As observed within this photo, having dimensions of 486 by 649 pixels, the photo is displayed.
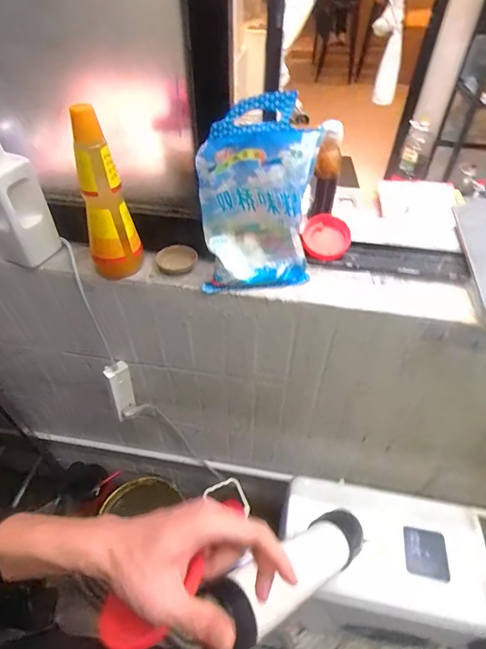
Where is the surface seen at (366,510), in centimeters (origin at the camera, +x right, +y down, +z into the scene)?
(33.2, 50.0, 105.6)

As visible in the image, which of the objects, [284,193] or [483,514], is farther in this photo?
[483,514]

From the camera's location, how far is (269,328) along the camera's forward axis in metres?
0.755

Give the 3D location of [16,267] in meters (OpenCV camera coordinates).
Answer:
(-0.447, -0.113, 0.775)

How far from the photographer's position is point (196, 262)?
2.396 feet

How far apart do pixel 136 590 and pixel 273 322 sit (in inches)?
19.72

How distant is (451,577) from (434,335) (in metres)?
0.651

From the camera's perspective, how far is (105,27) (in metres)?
0.655

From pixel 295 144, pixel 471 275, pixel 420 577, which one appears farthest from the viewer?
pixel 420 577

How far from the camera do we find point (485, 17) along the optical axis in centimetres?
211.0

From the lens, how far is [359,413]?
0.898 m

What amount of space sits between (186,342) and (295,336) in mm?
235

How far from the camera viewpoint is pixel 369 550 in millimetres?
992

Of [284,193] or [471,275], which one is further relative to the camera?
[471,275]

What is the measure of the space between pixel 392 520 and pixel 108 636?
3.007 feet

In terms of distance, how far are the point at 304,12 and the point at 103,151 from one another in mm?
2323

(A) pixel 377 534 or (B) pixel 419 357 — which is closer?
(B) pixel 419 357

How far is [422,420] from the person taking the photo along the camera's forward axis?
85.8cm

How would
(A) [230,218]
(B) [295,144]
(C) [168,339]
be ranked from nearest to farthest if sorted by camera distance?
(B) [295,144], (A) [230,218], (C) [168,339]

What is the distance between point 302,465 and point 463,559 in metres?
0.443

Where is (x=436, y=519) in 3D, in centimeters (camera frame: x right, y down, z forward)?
(51.0, 51.2, 103.6)

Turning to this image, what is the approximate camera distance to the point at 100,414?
3.879 ft

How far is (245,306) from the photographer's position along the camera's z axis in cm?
71.3
